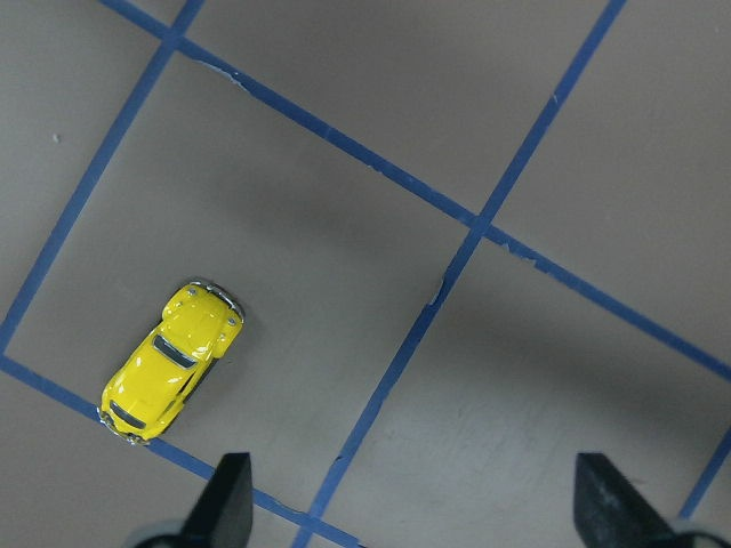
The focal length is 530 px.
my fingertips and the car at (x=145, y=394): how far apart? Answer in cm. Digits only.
20.6
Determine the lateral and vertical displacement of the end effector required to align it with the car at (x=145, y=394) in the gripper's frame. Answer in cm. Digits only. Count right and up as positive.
[-14.3, -2.7]
